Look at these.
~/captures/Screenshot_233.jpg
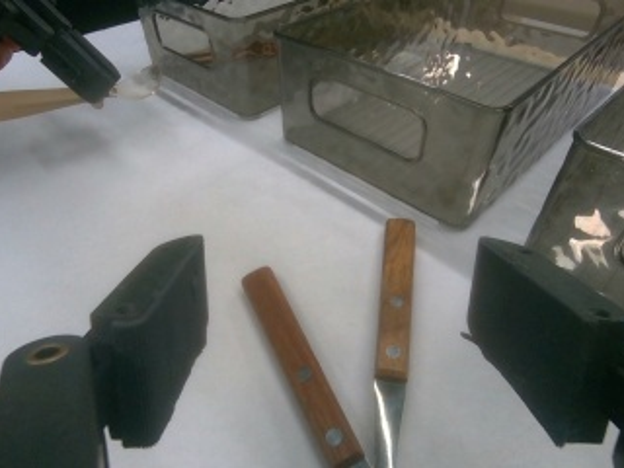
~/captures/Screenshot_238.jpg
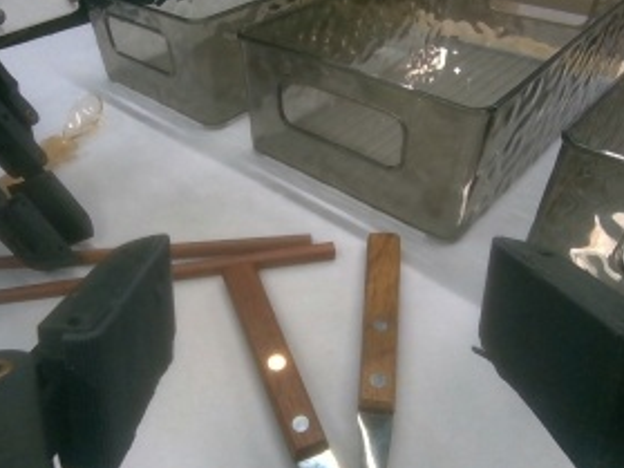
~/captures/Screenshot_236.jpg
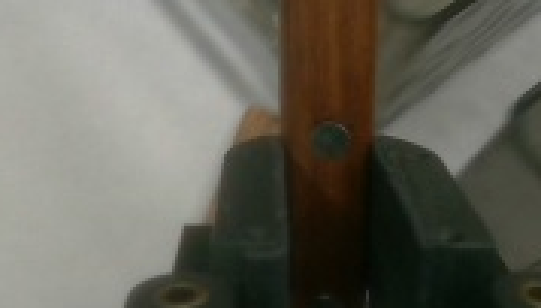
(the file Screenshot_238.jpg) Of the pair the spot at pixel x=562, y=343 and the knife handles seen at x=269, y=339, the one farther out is the knife handles seen at x=269, y=339.
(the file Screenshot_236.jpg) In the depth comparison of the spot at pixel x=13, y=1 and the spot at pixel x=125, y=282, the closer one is the spot at pixel x=125, y=282.
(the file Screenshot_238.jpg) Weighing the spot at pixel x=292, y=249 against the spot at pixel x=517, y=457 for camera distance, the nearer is the spot at pixel x=517, y=457.
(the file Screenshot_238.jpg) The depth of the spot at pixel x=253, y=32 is 28 cm.
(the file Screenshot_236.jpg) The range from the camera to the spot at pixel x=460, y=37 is 20 cm.
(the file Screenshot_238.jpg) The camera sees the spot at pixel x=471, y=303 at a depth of 23 cm.
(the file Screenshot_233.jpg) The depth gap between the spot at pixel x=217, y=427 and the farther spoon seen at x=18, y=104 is 13 cm.
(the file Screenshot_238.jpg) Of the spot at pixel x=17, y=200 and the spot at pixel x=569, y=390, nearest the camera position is the spot at pixel x=569, y=390.
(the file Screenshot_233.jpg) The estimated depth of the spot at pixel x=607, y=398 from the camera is 7 cm.
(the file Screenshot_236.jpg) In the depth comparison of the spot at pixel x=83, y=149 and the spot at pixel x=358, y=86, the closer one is the spot at pixel x=358, y=86.
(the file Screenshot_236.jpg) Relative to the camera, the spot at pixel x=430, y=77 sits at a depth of 22 cm.
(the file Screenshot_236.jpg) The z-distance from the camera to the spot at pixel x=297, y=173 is 9 cm.
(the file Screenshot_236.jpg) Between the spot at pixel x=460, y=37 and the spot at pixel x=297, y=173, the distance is 13 cm.
